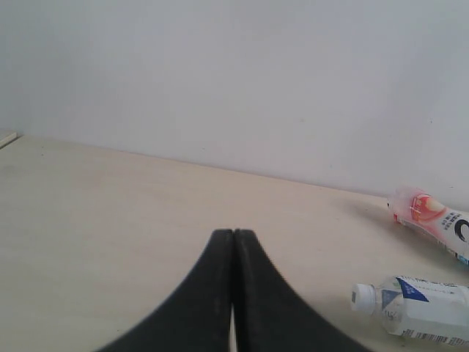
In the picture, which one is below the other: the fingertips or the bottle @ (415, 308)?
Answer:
the bottle @ (415, 308)
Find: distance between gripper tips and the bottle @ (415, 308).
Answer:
331 mm
